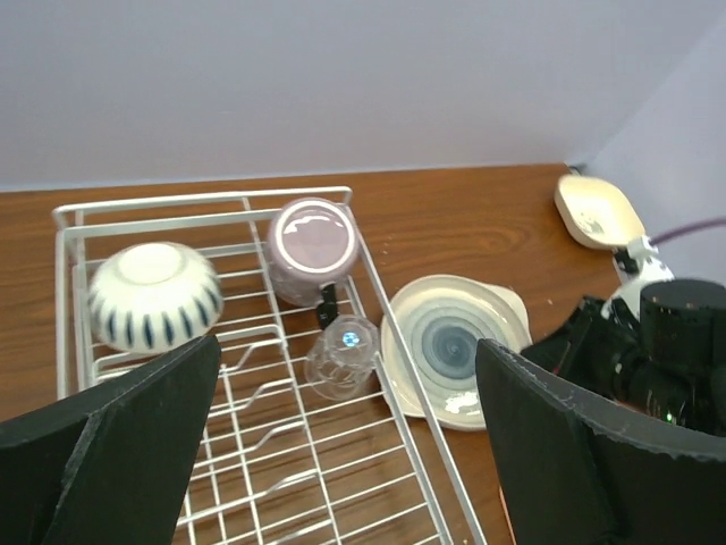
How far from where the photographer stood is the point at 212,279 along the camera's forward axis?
0.394 meters

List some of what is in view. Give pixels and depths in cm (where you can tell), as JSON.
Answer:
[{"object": "upturned purple cup", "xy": [314, 249], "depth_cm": 39.5}, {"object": "small clear glass", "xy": [343, 355]}, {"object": "small cream dish", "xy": [596, 209], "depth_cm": 75.1}, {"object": "white bowl", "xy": [153, 295], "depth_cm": 35.6}]

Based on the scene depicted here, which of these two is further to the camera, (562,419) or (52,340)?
(52,340)

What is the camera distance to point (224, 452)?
0.405 metres

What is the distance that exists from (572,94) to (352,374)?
566mm

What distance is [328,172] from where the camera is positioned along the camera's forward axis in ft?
2.096

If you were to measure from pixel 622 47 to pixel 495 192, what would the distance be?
0.861 feet

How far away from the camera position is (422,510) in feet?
1.395

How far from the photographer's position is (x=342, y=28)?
1.524ft

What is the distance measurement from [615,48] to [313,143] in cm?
44.7

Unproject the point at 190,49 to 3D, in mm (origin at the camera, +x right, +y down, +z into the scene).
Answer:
(-178, -223, 431)

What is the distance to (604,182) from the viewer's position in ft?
2.486

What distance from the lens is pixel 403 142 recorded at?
2.105 feet

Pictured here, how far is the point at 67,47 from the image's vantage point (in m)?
0.394

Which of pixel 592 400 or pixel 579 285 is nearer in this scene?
pixel 592 400

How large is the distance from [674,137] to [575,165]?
16.9 centimetres

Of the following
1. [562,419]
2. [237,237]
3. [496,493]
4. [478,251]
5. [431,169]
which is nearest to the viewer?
[562,419]

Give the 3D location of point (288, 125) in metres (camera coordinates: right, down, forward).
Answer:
(-0.102, -0.188, 0.550)
